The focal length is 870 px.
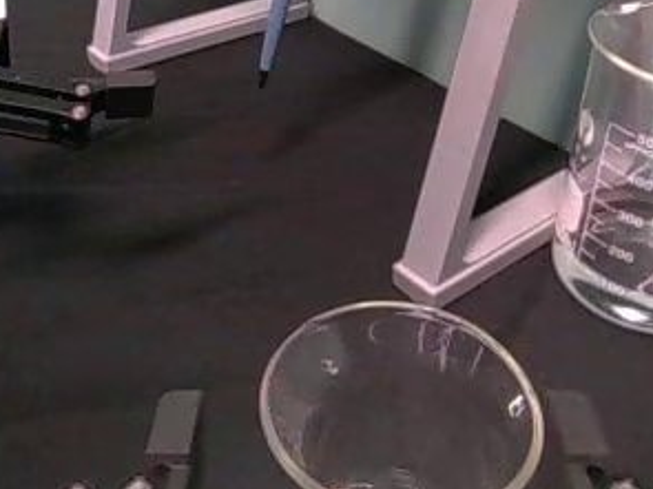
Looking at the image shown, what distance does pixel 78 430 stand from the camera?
0.323 metres

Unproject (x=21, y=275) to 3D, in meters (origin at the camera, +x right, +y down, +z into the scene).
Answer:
(-0.134, 0.013, 0.388)

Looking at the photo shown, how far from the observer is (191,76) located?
549mm

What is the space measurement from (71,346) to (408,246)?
0.145m

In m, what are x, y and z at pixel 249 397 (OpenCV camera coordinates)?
(-0.029, 0.057, 0.339)

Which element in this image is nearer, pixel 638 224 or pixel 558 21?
pixel 638 224

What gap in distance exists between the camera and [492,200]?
450 millimetres

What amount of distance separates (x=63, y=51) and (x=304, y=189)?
0.225 meters

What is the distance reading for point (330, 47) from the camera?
59.3 centimetres

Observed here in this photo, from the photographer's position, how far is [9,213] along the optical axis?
1.395ft

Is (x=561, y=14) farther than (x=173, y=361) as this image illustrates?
Yes

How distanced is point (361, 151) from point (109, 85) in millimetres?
198

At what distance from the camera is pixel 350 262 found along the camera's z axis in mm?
407

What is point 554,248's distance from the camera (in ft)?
1.301

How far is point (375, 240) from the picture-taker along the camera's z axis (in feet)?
1.377

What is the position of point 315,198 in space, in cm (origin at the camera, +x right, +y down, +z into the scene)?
(-0.6, -2.4, 44.7)

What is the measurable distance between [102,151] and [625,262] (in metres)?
0.275

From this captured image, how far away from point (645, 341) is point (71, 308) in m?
0.241

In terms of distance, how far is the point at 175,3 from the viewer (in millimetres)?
650

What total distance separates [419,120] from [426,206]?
15.8 centimetres
